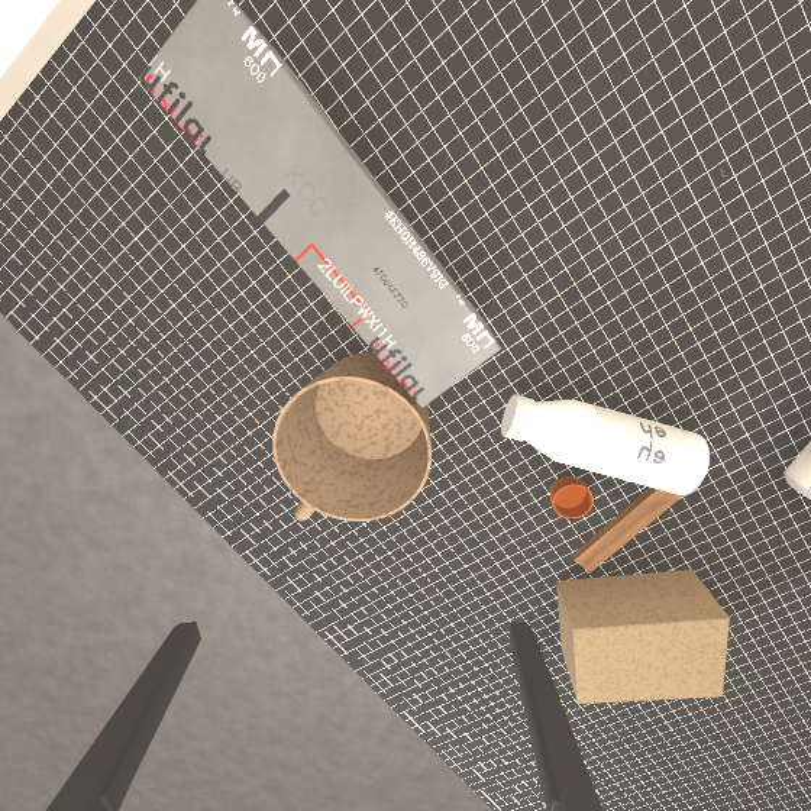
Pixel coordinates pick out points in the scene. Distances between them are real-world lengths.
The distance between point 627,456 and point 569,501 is 7.5 centimeters.
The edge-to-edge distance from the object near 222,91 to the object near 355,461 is 0.5 centimeters.
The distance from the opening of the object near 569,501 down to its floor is 1.1 centimeters.
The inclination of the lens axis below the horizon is 69 degrees.
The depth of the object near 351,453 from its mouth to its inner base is 7.2 centimeters.
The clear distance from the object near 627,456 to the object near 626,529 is 0.7 centimeters.
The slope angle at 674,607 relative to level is 90 degrees.
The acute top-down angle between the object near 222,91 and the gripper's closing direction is 51 degrees.
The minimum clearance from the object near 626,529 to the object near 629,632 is 1.2 centimeters.
